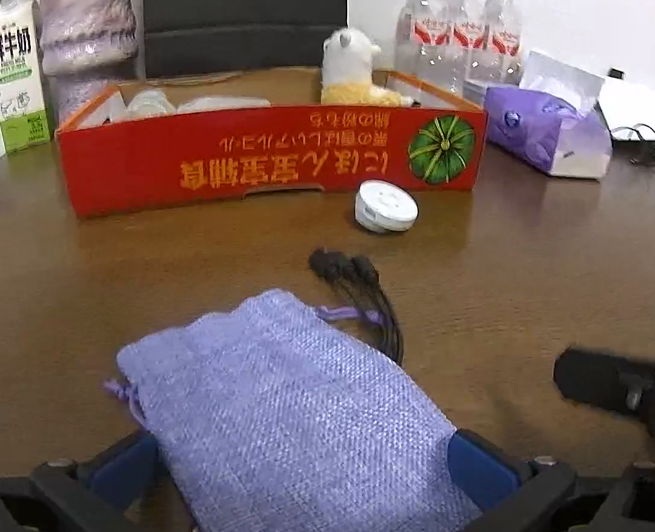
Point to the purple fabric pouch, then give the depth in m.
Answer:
(291,428), 0.145 m

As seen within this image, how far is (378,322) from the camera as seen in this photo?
20.6 cm

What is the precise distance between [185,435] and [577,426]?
154mm

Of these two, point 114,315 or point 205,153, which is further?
point 205,153

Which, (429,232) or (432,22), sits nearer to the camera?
(429,232)

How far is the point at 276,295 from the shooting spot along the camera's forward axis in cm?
20.3

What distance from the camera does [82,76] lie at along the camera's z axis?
1.562ft

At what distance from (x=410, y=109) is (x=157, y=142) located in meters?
0.177

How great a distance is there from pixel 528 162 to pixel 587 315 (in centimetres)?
27.4

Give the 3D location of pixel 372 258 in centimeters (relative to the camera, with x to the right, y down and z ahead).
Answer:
(2.6, -0.5, 26.1)

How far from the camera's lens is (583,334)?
211mm

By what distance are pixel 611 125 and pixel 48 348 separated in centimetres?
77.8

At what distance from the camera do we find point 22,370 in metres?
0.171

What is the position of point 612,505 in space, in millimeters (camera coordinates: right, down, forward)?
(56, 44, 66)

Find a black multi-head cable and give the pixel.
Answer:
[358, 283]

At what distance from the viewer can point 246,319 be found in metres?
0.193

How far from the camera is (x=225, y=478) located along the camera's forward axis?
0.130 metres

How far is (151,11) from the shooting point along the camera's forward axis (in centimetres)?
46.0

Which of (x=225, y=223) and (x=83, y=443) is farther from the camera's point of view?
(x=225, y=223)
